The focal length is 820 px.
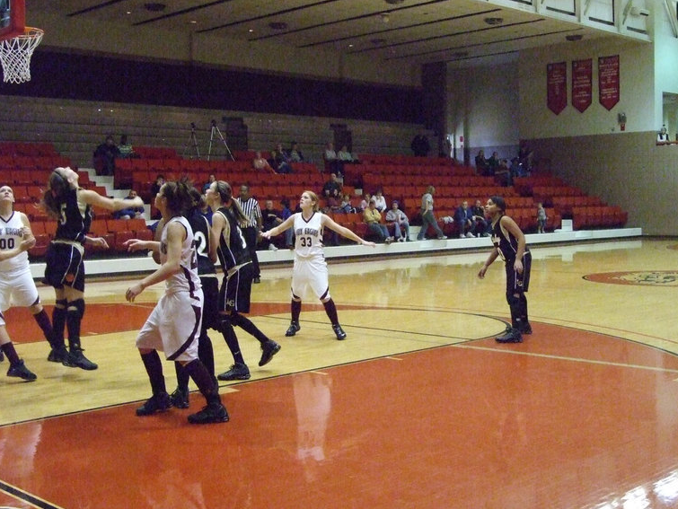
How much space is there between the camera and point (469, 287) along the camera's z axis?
43.6 feet

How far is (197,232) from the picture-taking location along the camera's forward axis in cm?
576

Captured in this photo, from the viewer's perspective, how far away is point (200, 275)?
5915 mm

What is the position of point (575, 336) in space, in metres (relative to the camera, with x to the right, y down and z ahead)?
(2.41, 0.83, 8.41)

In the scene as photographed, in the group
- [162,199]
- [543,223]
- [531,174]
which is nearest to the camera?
[162,199]

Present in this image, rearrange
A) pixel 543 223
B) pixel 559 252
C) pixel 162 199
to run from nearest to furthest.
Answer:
pixel 162 199
pixel 559 252
pixel 543 223

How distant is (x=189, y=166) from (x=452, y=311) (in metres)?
12.3

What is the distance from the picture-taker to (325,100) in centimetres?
2922

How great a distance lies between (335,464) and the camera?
14.5 feet

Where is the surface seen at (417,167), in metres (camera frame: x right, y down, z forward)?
(2.59, -2.89, 27.31)

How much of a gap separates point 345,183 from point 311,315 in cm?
1502

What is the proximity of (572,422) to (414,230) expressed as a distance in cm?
1831

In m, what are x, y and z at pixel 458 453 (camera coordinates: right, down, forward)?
(0.66, 1.11, 4.57)

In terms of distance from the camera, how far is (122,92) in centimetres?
2408

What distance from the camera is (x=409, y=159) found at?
2806 cm

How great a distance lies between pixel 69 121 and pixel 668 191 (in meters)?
19.7

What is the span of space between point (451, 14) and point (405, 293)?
1342 cm

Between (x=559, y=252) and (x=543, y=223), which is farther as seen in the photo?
(x=543, y=223)

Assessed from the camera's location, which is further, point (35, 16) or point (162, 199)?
point (35, 16)

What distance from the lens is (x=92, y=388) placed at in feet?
21.0

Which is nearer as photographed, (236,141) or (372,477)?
(372,477)

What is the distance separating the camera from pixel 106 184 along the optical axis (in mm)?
20471

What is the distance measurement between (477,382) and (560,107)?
25.7 meters
